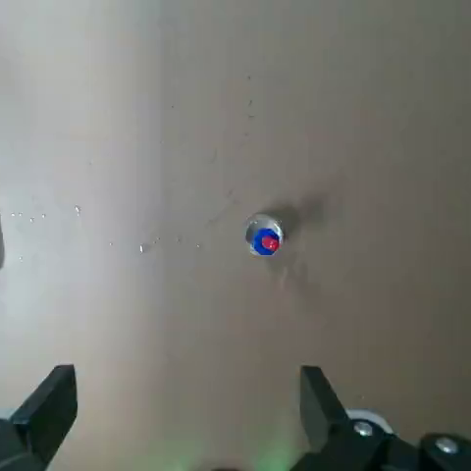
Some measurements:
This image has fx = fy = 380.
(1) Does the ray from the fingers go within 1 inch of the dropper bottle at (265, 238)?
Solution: No
